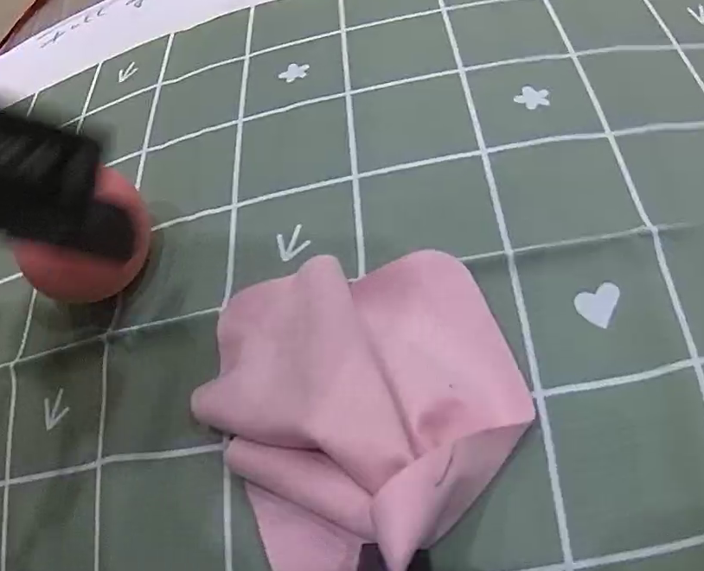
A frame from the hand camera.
1. I'm trying to figure out if the spot at pixel <676, 281> or the crumpled pink cloth at <374, 385> is closer to the camera. Which?
crumpled pink cloth at <374, 385>
2. closest to cam between the spot at pixel <527, 513> and the spot at pixel <653, 87>?
spot at pixel <527, 513>
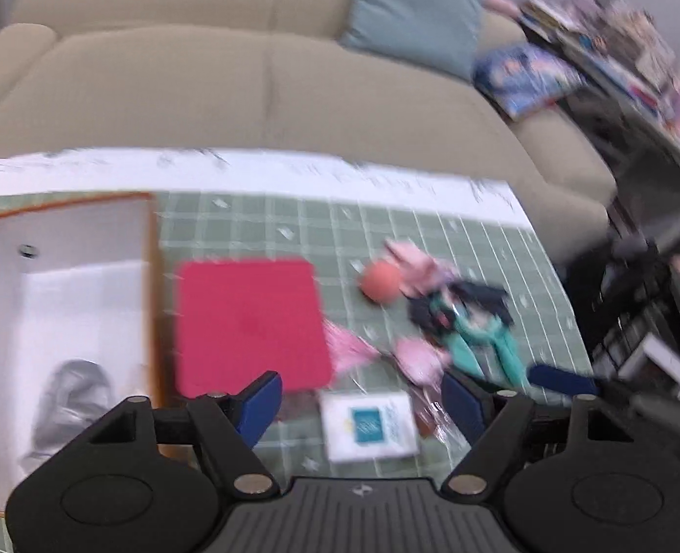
3. I'm trying to figure out if the orange box at <150, 277> or the spot at pixel <539, 279> is closer to the camera. Which?
orange box at <150, 277>
4. closest to cam between the spot at pixel <355, 155> and the red box at <247, 321>?
red box at <247, 321>
